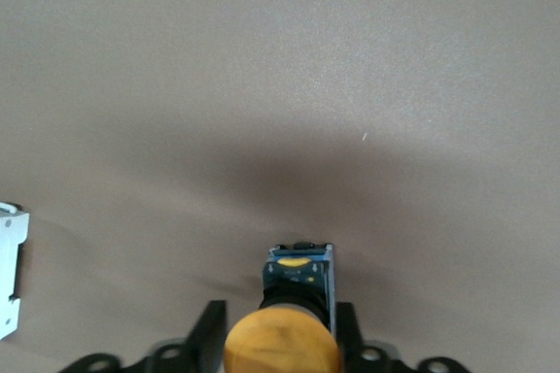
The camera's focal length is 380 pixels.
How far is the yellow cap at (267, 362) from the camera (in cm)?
12.0
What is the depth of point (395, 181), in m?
0.181
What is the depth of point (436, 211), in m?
0.182
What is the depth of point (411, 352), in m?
0.196
